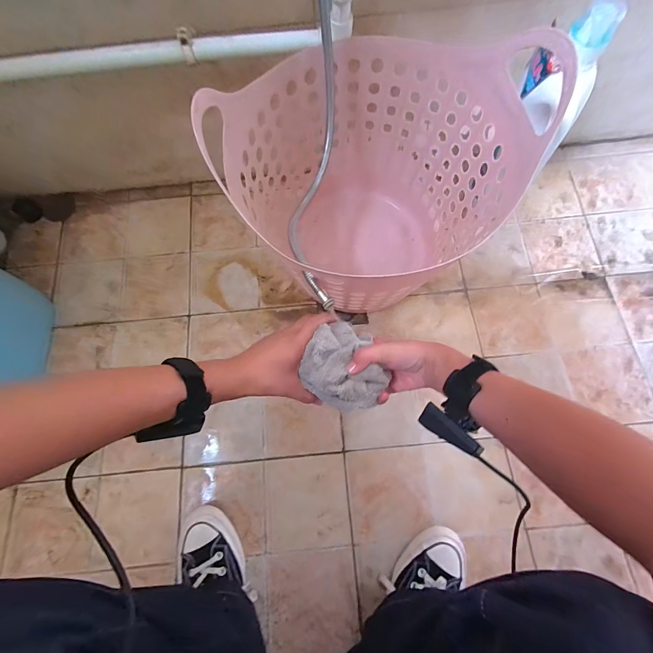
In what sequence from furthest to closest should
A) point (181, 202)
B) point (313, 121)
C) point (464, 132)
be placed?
1. point (181, 202)
2. point (313, 121)
3. point (464, 132)

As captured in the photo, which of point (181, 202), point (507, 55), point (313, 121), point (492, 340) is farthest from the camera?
point (181, 202)

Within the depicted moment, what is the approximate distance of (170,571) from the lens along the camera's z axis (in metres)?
0.527

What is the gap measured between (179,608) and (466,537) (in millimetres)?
451

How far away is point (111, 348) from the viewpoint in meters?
0.651

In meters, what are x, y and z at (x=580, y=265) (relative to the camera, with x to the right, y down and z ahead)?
(0.553, -0.132, 0.682)

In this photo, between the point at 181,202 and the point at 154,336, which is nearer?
the point at 154,336

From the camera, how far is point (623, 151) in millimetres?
747

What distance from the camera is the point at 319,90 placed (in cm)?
51.7

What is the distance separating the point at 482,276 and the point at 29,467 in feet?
2.448

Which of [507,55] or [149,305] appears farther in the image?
[149,305]

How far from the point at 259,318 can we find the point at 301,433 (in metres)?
0.251

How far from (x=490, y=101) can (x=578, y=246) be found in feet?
1.421

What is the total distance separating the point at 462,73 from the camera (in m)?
0.453

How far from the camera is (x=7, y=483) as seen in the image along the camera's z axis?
0.206 metres

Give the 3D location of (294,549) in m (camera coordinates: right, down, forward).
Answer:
(-0.054, 0.381, 0.535)

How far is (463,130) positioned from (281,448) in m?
0.626

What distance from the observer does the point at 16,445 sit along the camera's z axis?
0.206 metres

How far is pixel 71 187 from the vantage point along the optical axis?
717 millimetres

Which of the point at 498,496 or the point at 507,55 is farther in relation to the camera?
the point at 498,496

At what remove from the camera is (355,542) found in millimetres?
538

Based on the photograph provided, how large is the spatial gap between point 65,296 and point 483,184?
33.89 inches

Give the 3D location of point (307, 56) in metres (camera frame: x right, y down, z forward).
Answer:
(-0.028, -0.402, 0.466)
